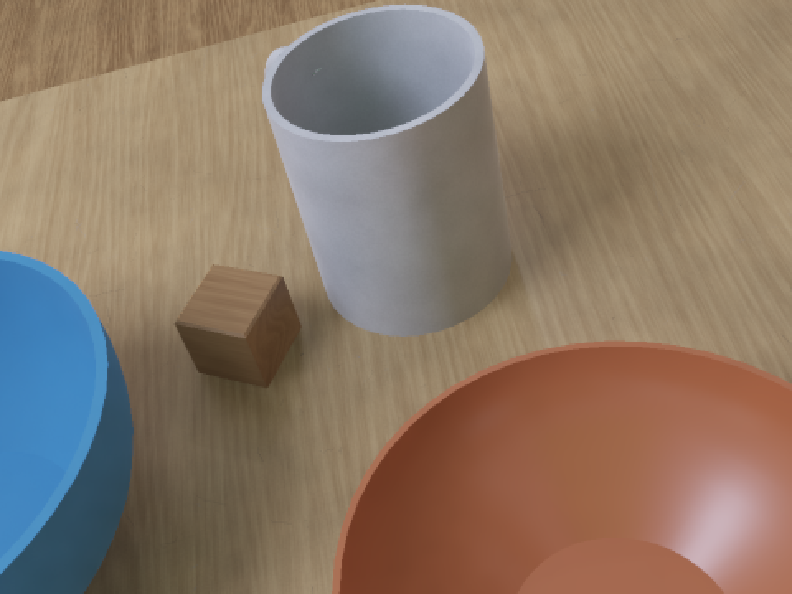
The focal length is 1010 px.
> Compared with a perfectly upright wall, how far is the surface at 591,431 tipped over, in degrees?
47
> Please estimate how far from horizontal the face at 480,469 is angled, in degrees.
44
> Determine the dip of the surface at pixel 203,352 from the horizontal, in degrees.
90
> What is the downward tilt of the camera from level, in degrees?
46
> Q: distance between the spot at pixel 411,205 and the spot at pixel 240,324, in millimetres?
76
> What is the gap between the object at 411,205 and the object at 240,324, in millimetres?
15
